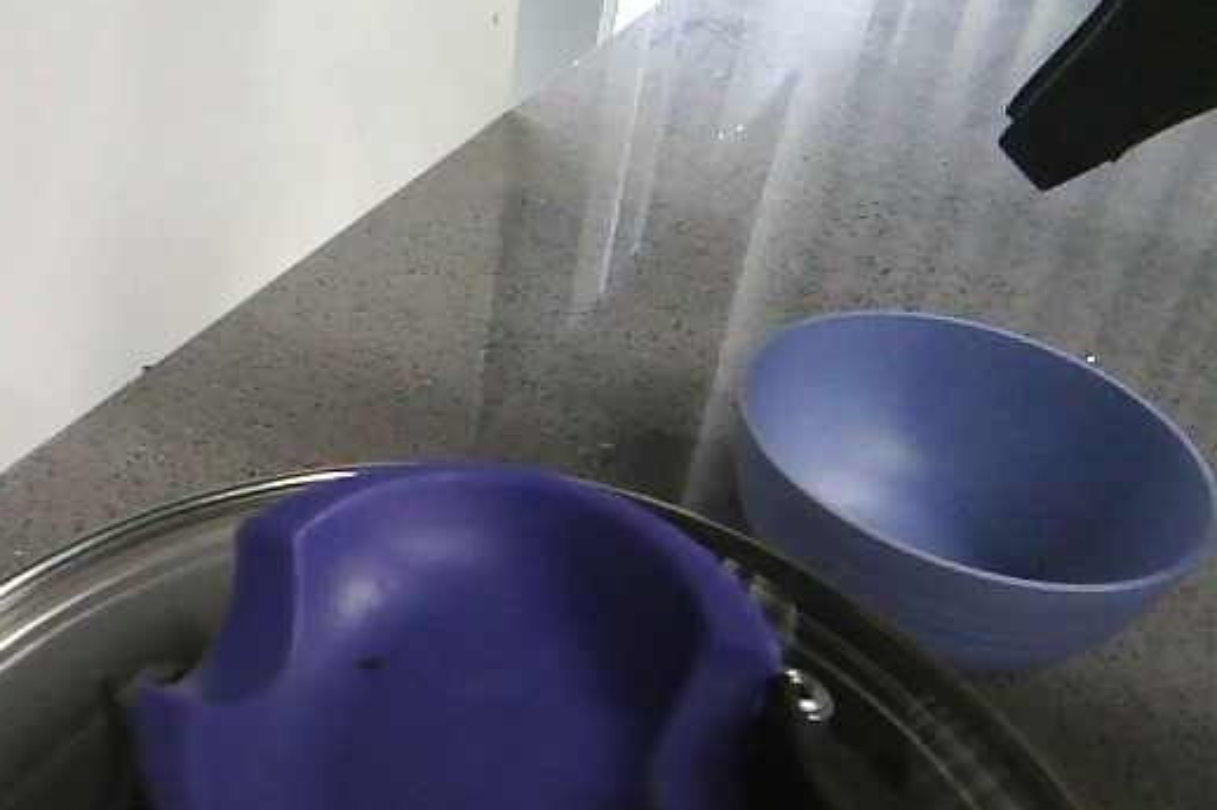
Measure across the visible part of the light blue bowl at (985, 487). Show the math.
Physical span ~ 13.9 cm
Edges: (769, 343), (1149, 602)
Span in pixels = sqrt((1149 - 769)**2 + (602 - 343)**2) = 460 px
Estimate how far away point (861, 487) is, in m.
0.427
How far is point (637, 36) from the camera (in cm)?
85.8
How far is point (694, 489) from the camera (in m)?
0.441
